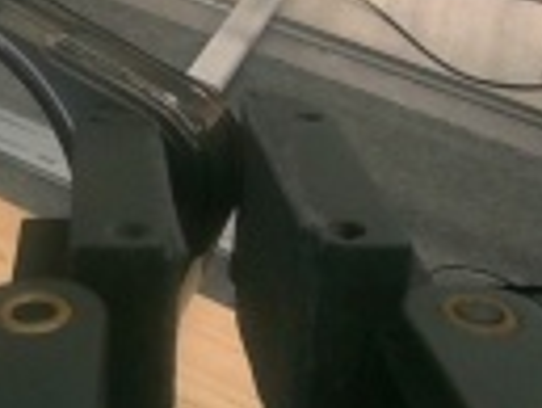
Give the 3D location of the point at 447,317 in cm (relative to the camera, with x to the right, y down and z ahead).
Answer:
(1.3, 0.8, 7.4)

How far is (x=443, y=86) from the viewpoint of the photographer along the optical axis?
1.71 meters

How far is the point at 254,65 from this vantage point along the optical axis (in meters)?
1.60

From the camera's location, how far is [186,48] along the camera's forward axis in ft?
5.24

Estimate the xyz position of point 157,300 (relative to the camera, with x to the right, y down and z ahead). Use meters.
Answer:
(-0.010, 0.008, 0.078)

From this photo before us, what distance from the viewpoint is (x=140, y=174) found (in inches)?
3.45

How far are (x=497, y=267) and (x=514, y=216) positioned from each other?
12.4cm

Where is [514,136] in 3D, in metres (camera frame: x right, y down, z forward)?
(0.409, -0.120, 1.657)

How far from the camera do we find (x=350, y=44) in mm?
1725

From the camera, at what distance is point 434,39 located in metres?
1.81

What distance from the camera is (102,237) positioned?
0.08 metres

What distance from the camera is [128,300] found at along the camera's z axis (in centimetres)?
7.7

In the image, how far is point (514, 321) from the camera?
0.246 feet
